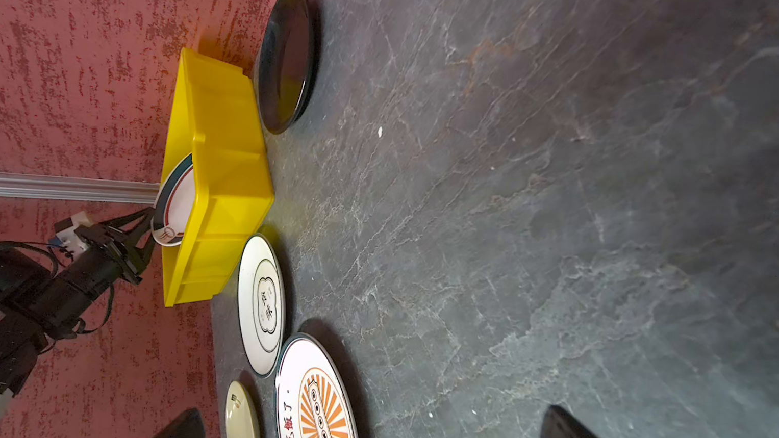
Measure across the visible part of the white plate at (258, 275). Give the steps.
True span ~ 17.8 cm
Edge pixels: (259, 234), (263, 375)
Apparent span = sqrt((263 - 259)**2 + (375 - 234)**2) = 141 px
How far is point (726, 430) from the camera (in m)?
0.121
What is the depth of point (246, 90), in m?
0.521
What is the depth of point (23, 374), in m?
0.420
